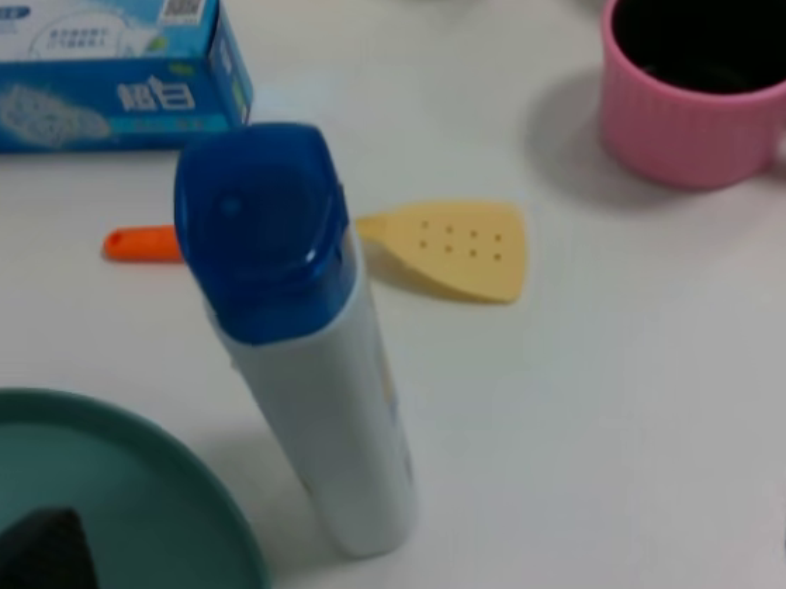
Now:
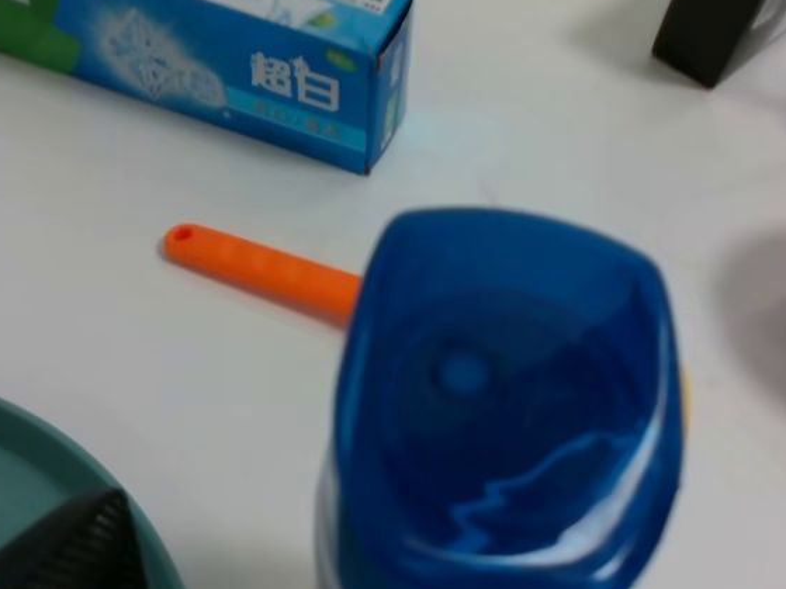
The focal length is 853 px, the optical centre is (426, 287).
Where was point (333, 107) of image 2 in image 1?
[191, 105]
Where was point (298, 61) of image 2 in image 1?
[151, 80]
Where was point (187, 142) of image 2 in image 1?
[95, 170]
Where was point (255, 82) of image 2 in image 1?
[127, 107]
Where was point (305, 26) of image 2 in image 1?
[146, 52]
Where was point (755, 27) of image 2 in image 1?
out of view
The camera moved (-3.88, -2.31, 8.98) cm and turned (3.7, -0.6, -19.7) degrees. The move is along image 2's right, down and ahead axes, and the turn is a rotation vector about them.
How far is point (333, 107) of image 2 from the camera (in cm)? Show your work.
Same point in image 1: (191, 105)
Lens distortion: small
Corrected for the turn = (191, 105) rotated by (-3.7, 0.6, 19.7) degrees = (268, 96)
Shift in x = 268 - 333 = -65 px
Pixels from centre = 268 - 426 = -158 px
Depth = (focal length * move right - pixels from centre * move ahead) / shift = (853 * (-3.88) - (-158) * 8.98) / (-65) = (-3309.64 - (-1418.84)) / (-65) = -1890.8 / (-65) = 29.1 cm
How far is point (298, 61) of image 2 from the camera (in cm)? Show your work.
Same point in image 1: (151, 80)
Lens distortion: small
Corrected for the turn = (151, 80) rotated by (-3.7, 0.6, 19.7) degrees = (240, 60)
Shift in x = 240 - 298 = -58 px
Pixels from centre = 240 - 426 = -186 px
Depth = (focal length * move right - pixels from centre * move ahead) / shift = (853 * (-3.88) - (-186) * 8.98) / (-58) = (-3309.64 - (-1670.28)) / (-58) = -1639.36 / (-58) = 28.3 cm
